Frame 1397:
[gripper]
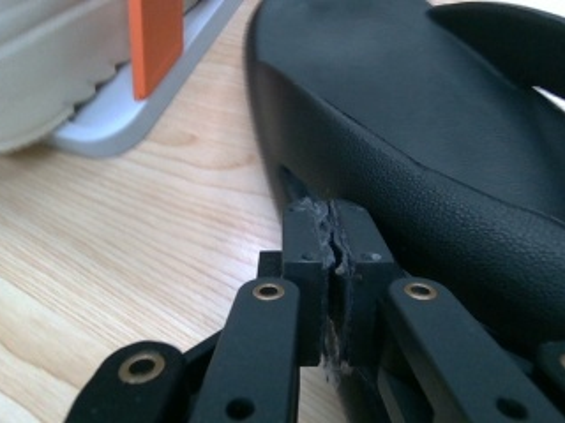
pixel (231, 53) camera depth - 21.5 cm
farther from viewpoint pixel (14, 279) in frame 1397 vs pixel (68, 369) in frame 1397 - pixel (14, 279) in frame 1397
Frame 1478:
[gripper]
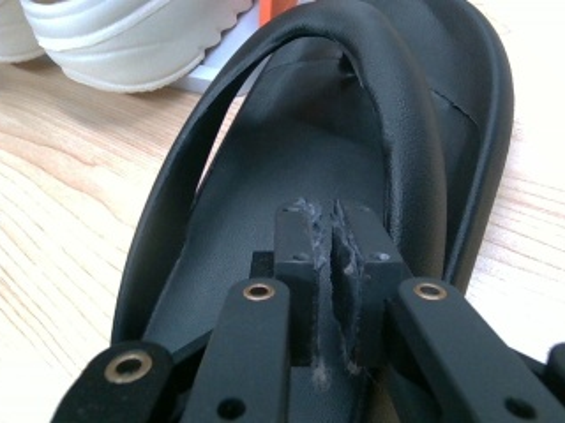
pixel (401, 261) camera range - 7.4 cm
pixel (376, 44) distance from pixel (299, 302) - 7.3 cm
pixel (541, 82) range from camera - 16.8 cm
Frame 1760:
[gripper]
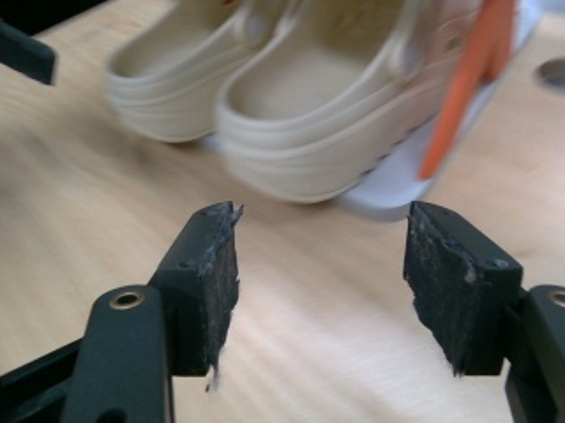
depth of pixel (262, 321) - 18.9 cm
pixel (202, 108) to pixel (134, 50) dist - 7.3 cm
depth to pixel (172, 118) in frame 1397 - 19.6 cm
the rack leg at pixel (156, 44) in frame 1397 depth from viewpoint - 18.3 cm
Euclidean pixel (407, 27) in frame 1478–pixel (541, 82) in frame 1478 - 6.5 cm
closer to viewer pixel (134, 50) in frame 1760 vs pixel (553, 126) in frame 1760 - pixel (553, 126) in frame 1760
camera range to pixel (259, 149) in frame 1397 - 17.4 cm
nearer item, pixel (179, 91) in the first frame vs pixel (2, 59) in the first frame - pixel (2, 59) in the first frame
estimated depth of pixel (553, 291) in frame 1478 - 12.8 cm
